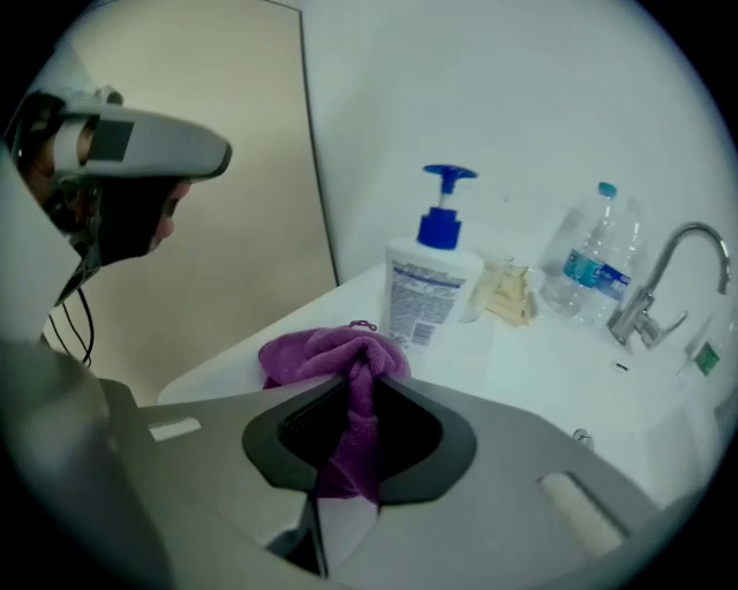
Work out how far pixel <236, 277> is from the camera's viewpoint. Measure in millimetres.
Its depth is about 419 millimetres.

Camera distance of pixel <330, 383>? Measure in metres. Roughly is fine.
It's roughly 0.09 metres from the lens.

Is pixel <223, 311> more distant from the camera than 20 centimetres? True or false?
true

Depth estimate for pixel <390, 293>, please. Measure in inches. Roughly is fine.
6 inches.

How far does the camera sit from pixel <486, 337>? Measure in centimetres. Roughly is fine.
The camera is 22 centimetres from pixel <486, 337>.

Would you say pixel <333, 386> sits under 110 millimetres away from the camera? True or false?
true

